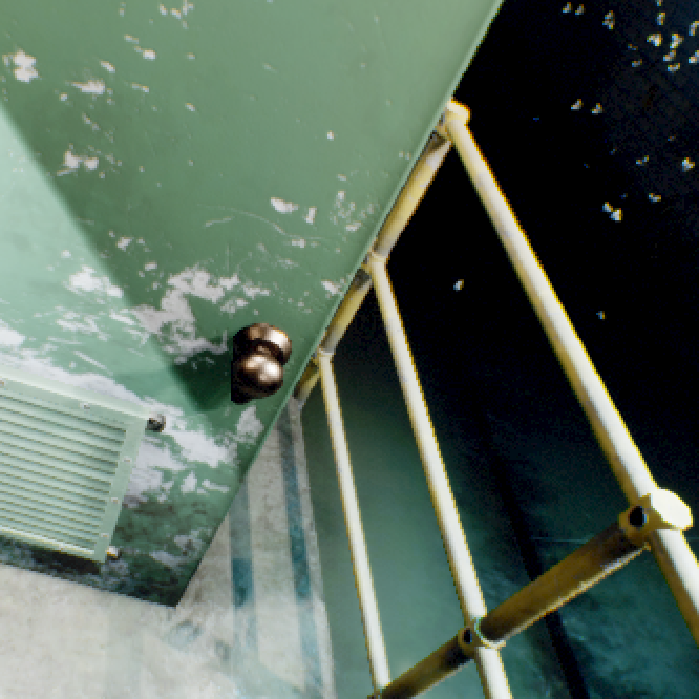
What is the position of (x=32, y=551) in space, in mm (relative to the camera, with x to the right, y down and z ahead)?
(-883, 563, 1714)

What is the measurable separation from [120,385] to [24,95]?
57 centimetres

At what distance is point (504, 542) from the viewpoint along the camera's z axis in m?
4.02

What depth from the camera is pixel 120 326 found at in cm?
116

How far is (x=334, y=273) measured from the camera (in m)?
1.09

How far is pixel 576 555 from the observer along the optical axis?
1233mm

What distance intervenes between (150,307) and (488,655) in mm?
978

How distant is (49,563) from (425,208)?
500 centimetres

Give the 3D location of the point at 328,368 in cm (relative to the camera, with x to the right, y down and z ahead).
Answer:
(-10, 8, 251)

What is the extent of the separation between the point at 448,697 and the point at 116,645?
1.97 m

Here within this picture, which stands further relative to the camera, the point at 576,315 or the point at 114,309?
the point at 576,315

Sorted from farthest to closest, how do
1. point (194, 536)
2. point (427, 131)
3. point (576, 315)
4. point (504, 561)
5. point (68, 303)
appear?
point (576, 315) > point (504, 561) > point (194, 536) > point (68, 303) > point (427, 131)

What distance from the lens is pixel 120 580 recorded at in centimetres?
180

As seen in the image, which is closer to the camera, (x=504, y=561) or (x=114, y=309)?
(x=114, y=309)

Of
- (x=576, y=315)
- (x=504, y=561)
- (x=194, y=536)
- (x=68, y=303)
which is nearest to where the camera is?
(x=68, y=303)

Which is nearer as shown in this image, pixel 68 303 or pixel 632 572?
pixel 68 303

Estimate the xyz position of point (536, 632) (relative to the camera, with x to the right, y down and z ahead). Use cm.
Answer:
(94, 150, 367)

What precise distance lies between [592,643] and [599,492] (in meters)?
1.03

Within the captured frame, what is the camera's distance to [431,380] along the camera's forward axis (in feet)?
15.7

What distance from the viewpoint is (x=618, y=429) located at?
124 cm

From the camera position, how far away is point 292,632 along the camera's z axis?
6.65ft

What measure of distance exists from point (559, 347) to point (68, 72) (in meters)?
0.99

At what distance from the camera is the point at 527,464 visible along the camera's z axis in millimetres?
4363
